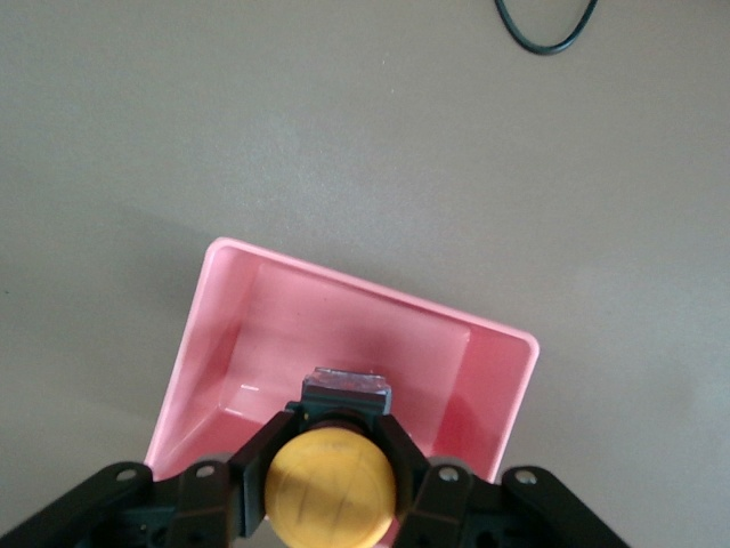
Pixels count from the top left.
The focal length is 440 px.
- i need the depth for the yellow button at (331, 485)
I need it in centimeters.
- 12.4 cm
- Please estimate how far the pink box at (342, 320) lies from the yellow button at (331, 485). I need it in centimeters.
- 13.0 cm
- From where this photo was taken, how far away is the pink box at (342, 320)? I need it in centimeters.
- 24.9 cm
